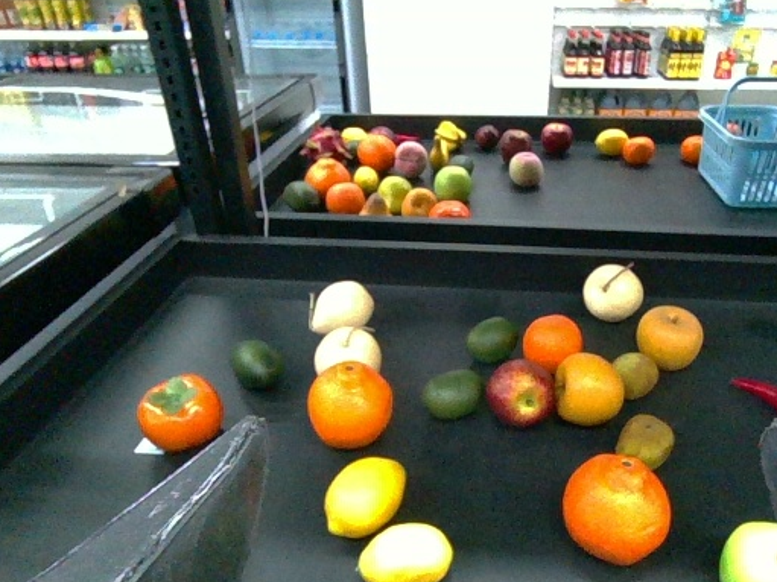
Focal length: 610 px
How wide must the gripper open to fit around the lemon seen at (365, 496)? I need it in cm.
It measures about 8.0 cm.
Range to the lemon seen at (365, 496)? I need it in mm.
That's 601 mm.
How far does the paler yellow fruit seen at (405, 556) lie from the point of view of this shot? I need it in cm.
Roughly 54.9 cm.
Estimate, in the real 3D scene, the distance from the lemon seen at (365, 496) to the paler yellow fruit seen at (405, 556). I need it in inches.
Somewhere around 3.1 in.
